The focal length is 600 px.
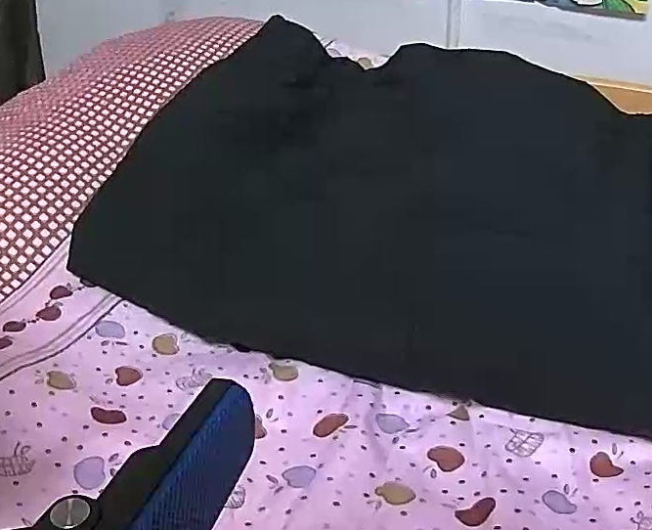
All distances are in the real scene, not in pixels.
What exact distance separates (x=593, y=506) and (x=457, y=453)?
3.03 inches

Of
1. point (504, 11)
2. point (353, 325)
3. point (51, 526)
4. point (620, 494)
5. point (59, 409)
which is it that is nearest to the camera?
point (51, 526)

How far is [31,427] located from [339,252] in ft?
0.65

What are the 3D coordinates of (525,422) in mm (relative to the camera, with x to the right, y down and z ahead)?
(107, 89, 312)

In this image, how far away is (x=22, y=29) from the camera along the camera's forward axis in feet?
4.07

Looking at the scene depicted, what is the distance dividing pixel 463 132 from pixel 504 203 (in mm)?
63

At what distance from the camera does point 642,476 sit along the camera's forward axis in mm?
267

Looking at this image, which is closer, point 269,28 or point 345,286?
point 345,286

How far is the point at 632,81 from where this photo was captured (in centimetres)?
71.2

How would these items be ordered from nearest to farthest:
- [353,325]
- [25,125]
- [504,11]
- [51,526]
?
1. [51,526]
2. [353,325]
3. [25,125]
4. [504,11]

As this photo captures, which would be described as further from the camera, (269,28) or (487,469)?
(269,28)

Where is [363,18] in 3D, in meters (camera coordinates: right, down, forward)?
(0.043, -0.369, 0.854)

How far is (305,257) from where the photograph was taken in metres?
0.35

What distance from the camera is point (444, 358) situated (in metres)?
0.32

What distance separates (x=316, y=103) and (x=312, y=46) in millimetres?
92

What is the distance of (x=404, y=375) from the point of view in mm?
336

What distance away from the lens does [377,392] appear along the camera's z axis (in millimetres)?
345

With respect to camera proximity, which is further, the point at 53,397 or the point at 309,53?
the point at 309,53

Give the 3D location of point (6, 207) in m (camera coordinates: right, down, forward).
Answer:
(-0.253, -0.037, 0.420)

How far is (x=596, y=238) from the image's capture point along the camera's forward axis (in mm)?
319

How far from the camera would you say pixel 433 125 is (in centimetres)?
38.1

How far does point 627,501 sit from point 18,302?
1.283 ft

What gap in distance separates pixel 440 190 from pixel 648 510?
21.4cm
